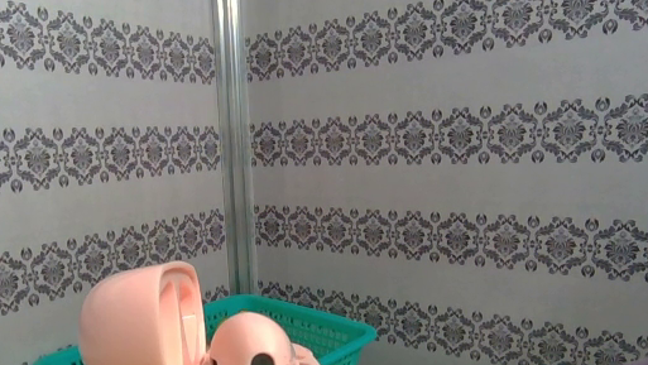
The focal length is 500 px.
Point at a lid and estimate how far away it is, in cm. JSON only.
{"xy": [143, 330], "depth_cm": 6.6}
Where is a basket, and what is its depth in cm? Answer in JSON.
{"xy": [313, 330], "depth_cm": 68.5}
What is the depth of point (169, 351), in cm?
6.8
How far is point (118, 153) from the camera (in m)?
0.662
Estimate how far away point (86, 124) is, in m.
0.621
